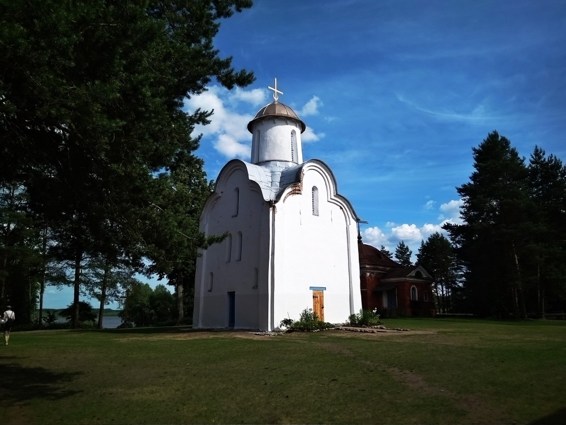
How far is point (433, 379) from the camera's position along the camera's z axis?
792 centimetres

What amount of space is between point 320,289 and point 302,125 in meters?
10.9

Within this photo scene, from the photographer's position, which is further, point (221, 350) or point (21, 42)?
point (221, 350)

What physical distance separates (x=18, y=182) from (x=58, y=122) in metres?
4.18

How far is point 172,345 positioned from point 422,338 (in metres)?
9.52

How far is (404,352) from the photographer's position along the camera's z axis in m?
11.7

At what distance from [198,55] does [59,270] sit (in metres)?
27.9

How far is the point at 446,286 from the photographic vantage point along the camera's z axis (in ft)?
195

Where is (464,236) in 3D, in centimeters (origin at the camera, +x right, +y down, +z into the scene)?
(1857, 246, 4162)

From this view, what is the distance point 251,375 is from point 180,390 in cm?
174

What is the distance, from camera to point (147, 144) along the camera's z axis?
7.45 meters

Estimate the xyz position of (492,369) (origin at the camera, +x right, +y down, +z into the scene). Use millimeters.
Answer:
(4564, 3406, 8852)

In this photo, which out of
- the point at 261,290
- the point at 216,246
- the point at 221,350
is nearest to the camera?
the point at 221,350

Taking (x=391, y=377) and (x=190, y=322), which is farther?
(x=190, y=322)

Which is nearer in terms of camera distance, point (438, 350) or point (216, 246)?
point (438, 350)

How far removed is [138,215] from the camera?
27.4 feet

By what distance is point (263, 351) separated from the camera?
1262 cm

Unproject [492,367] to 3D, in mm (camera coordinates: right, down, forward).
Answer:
(4656, 3447, 9055)

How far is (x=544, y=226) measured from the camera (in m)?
31.8

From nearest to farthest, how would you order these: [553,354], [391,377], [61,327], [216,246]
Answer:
1. [391,377]
2. [553,354]
3. [216,246]
4. [61,327]

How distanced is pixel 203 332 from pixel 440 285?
4845 cm

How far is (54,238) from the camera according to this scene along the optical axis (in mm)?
11367

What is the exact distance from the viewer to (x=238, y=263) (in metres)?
22.2
